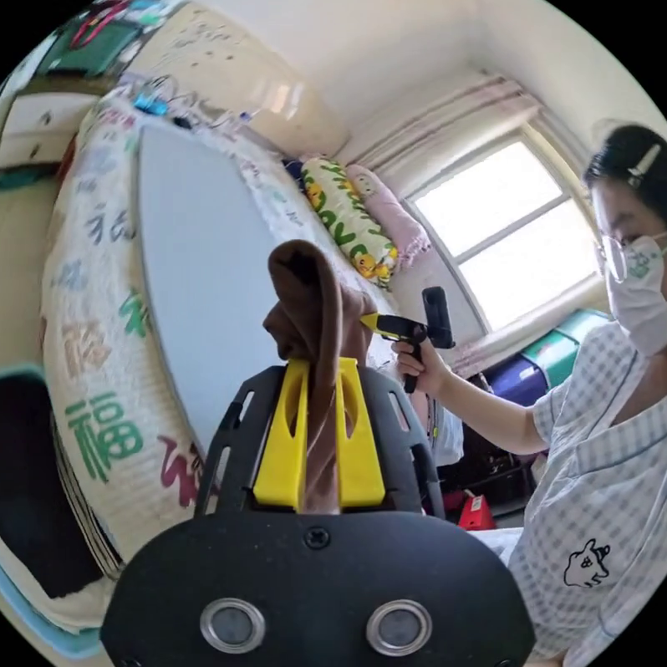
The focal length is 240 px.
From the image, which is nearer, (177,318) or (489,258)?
(177,318)

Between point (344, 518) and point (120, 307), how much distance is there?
341 millimetres

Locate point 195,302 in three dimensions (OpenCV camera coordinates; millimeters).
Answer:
(-207, -49, 316)

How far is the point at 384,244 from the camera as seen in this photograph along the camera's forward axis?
1.138m

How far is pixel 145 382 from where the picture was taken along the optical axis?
215 millimetres

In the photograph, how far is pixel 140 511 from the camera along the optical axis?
0.446 feet

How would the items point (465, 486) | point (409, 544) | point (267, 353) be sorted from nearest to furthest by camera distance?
point (409, 544) < point (267, 353) < point (465, 486)

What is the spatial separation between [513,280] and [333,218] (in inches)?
52.10

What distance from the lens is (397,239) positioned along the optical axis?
47.54 inches

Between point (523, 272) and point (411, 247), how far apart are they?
931mm

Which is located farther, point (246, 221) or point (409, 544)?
point (246, 221)

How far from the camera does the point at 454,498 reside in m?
0.898

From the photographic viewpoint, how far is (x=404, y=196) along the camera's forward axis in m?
1.493

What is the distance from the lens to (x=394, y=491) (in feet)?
0.187

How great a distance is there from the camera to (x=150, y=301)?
10.19 inches

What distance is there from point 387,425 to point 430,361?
13.14 inches

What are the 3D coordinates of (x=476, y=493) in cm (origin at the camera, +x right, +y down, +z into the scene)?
(75.4, 80.3, 90.5)

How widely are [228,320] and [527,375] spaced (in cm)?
128.0

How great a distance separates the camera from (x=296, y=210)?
939mm

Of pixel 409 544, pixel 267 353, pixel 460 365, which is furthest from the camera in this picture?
pixel 460 365

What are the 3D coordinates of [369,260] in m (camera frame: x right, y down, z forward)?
(0.179, -0.366, 1.145)

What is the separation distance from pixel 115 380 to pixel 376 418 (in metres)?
0.278

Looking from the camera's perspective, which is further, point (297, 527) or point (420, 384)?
point (420, 384)
